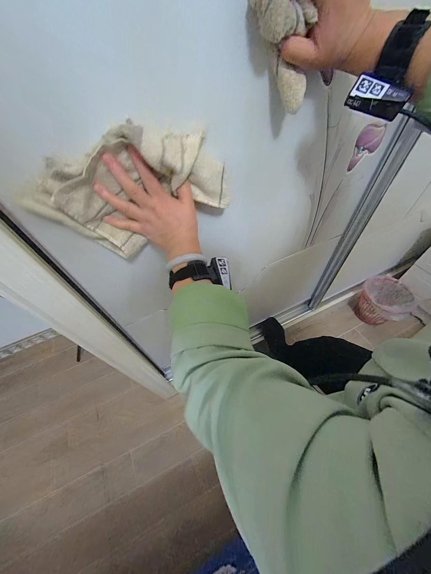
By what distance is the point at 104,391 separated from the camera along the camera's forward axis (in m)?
1.015

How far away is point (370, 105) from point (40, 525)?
4.930 ft

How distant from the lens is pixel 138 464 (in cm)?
85.6

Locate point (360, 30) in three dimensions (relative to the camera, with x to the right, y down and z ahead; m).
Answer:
(0.186, -0.329, 0.269)

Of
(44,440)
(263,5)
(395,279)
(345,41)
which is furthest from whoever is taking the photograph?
(395,279)

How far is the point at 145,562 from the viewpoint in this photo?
71.6cm

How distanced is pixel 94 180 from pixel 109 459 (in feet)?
3.521

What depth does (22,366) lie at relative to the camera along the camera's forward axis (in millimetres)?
1129

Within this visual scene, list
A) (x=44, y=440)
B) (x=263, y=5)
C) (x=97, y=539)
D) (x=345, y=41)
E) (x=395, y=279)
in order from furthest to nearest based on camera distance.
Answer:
(x=395, y=279) > (x=44, y=440) > (x=97, y=539) > (x=345, y=41) > (x=263, y=5)

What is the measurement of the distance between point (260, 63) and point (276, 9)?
56 mm

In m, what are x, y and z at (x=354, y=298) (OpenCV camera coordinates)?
(0.759, 0.065, 1.146)

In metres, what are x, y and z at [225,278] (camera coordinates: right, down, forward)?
(0.017, -0.014, 0.365)

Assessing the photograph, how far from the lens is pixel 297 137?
0.433m

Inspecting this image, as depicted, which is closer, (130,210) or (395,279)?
(130,210)

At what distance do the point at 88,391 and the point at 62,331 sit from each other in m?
0.850

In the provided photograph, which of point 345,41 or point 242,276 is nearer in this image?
point 345,41

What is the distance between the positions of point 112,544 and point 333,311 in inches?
53.69

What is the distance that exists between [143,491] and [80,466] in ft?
0.940

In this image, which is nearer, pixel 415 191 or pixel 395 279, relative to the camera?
pixel 415 191

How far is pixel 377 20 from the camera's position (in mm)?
265

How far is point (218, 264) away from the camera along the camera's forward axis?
37.0 cm

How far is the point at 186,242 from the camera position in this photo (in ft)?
1.167

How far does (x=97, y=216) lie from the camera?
1.081 feet
